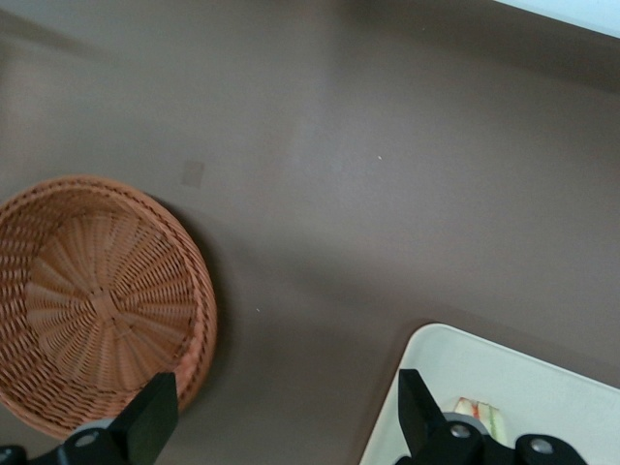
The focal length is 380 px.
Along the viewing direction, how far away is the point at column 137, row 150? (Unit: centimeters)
44.7 centimeters
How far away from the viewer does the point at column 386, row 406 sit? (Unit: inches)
16.8 inches
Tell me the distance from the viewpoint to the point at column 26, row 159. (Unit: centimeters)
46.2 centimeters
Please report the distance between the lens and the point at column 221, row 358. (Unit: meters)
0.449 meters
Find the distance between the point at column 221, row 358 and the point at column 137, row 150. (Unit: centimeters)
26.9 centimeters
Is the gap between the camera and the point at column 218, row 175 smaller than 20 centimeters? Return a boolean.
false
